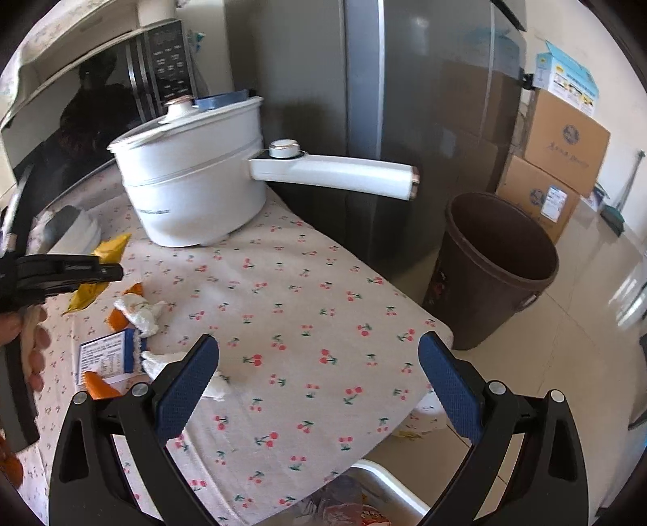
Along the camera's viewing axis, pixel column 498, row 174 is seventy-six centimetres out.
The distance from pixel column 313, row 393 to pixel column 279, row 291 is twelve centimetres.
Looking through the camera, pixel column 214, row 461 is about fourteen centimetres away.
